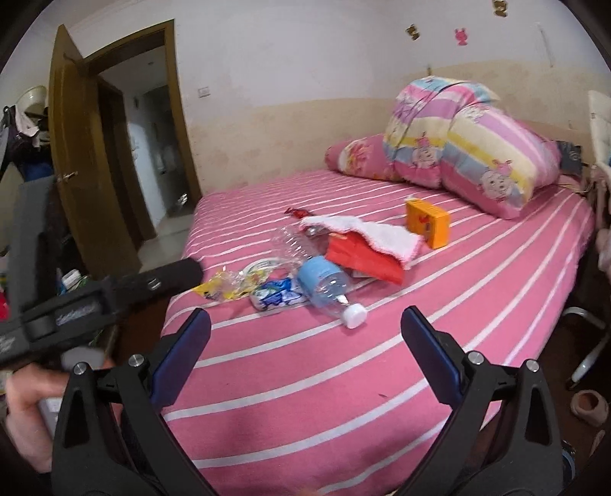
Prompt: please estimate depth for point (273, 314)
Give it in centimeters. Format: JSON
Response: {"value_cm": 33.4}

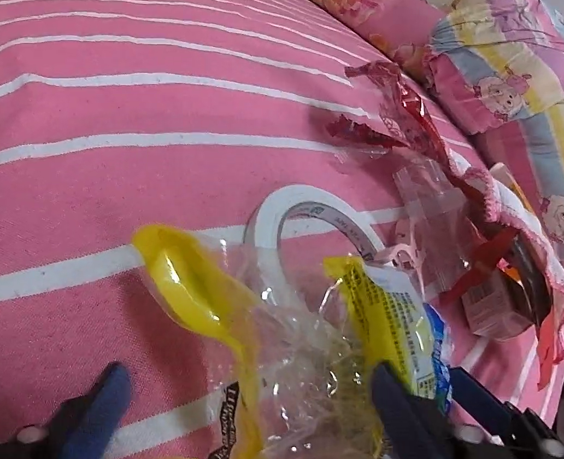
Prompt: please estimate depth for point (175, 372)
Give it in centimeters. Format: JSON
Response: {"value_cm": 10.9}

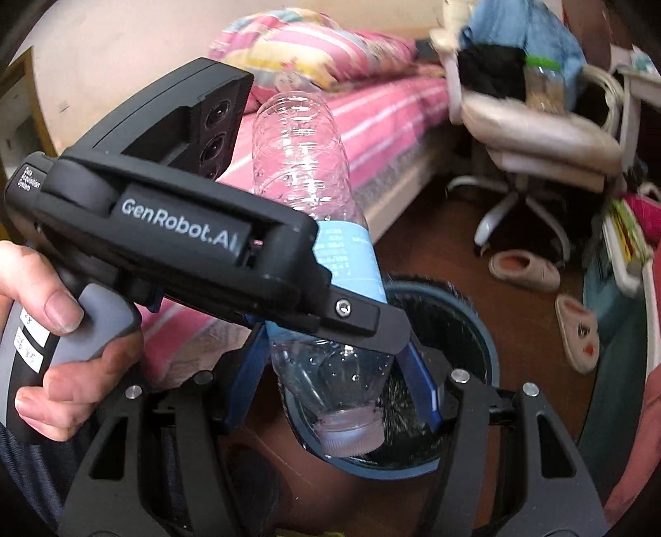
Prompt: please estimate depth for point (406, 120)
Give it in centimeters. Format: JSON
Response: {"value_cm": 60.6}

